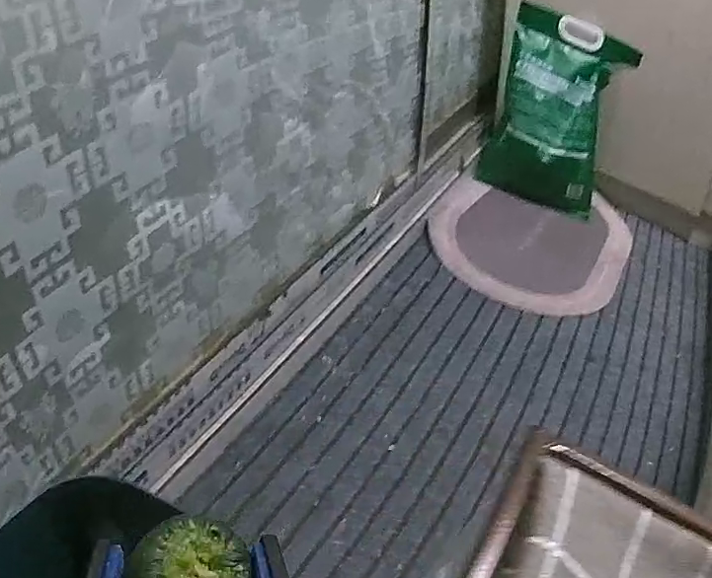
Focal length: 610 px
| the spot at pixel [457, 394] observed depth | 83 centimetres |
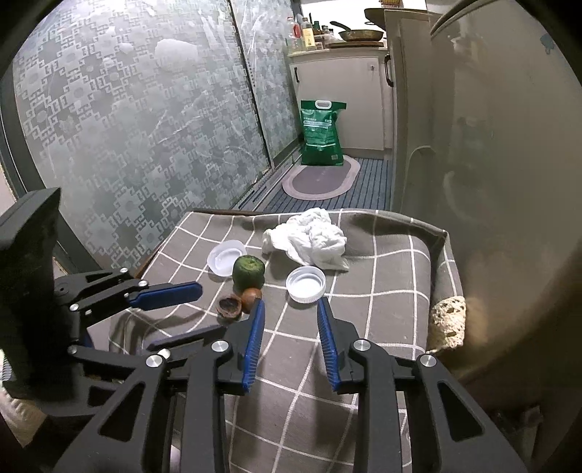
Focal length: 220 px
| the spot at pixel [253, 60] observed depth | 81 centimetres |
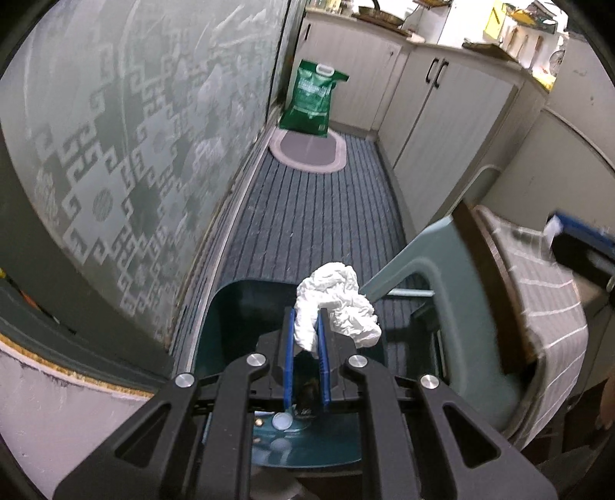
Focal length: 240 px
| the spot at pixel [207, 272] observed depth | 50 centimetres |
